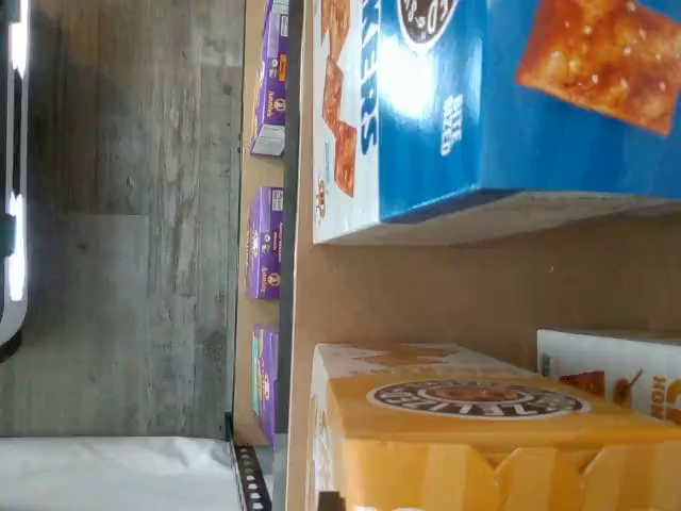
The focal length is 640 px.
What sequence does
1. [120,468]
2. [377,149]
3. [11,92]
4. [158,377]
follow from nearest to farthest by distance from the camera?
[377,149] → [11,92] → [120,468] → [158,377]

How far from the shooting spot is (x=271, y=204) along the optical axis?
778 millimetres

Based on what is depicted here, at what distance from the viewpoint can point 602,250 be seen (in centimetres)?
36.7

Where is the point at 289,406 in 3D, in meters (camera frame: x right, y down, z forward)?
(-0.032, 0.075, 0.347)

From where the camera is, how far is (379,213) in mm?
205

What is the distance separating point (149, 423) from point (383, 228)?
0.868 m

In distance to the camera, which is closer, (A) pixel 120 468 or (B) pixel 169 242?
(A) pixel 120 468

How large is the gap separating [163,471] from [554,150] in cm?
91.1

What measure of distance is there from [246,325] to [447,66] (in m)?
0.849

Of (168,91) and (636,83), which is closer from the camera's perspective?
(636,83)

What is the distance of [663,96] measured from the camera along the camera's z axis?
0.131 metres

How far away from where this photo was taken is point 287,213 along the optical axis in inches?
14.71

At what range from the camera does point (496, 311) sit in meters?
0.353

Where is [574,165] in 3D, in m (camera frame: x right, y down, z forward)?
(0.045, -0.020, 0.130)

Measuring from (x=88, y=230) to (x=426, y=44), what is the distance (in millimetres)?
917

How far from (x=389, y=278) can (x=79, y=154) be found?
79.7cm

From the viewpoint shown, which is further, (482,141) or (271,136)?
(271,136)

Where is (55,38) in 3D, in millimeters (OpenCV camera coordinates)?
(-448, -348, 985)

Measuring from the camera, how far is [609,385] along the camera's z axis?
0.293m

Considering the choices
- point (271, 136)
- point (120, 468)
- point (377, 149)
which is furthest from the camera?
point (120, 468)

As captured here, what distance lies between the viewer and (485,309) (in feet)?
1.155

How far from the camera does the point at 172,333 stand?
1.005 m

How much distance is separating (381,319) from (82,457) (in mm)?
745
